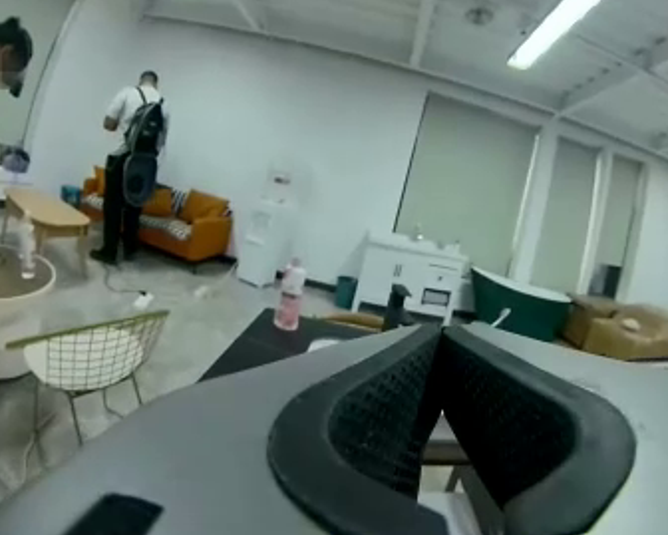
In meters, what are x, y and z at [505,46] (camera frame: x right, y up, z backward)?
(1.482, 1.986, -1.912)

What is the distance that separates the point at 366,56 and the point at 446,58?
893 mm

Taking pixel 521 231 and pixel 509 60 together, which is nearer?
pixel 509 60

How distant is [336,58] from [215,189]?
203.5cm

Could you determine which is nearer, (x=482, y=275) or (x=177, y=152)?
(x=482, y=275)

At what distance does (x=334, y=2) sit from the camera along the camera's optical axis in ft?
7.118

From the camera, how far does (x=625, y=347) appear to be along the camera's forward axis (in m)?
1.875

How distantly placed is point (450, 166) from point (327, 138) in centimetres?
142.8

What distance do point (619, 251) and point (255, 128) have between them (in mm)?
5024

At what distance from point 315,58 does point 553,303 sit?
373.5 centimetres

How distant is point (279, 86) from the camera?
121.30 inches

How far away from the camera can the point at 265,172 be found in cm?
330.8

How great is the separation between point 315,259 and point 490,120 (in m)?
2.595

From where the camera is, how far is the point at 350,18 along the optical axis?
7.756 feet

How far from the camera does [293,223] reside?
10.897 feet

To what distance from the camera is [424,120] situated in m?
2.959

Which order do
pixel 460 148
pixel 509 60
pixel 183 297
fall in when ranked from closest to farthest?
1. pixel 509 60
2. pixel 183 297
3. pixel 460 148

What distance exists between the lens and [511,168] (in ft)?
9.631

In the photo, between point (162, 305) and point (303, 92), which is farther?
point (303, 92)

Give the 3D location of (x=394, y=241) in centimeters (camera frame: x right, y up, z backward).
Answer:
(57.0, 23.6, -286.3)

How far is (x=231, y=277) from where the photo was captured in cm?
319.7

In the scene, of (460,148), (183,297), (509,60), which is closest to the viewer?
(509,60)

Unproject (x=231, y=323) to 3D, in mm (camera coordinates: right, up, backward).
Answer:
(-763, -424, -2389)
